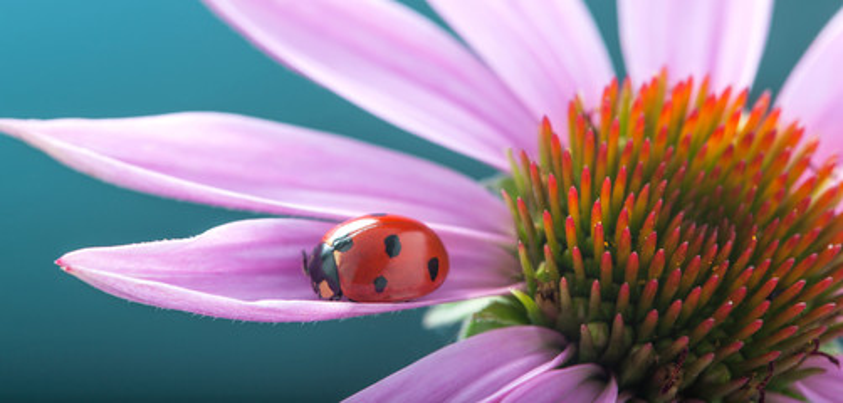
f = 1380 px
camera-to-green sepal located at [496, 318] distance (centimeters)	6.6
